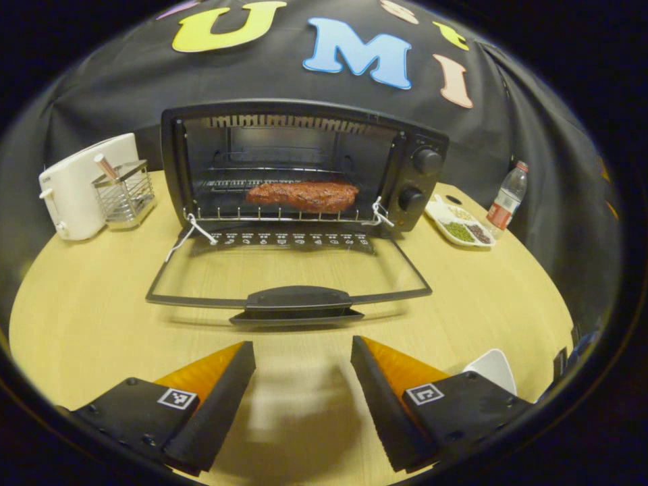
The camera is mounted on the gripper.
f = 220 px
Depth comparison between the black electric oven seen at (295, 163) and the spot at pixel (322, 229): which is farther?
the black electric oven seen at (295, 163)
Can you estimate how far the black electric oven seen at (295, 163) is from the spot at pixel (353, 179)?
around 12.9 cm
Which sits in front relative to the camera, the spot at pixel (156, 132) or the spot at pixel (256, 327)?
the spot at pixel (256, 327)
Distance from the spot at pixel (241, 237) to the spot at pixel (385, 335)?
around 22.1 cm
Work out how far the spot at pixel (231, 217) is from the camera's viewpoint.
around 26.2 cm
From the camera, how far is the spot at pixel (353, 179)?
around 38.2 cm
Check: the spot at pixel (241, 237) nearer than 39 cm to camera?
yes
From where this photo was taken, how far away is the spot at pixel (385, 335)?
around 20.1 cm
